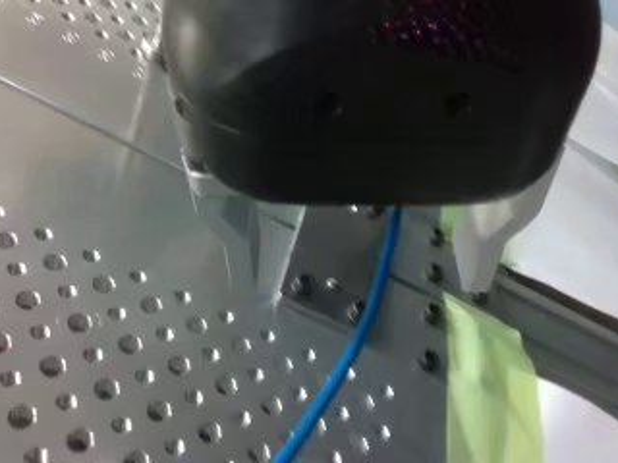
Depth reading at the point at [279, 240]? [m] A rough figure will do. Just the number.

0.29

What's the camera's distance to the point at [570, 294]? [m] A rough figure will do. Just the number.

0.38

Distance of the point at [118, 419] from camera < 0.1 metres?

No

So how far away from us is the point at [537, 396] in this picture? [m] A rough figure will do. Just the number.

0.30

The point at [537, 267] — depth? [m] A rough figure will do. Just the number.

0.38

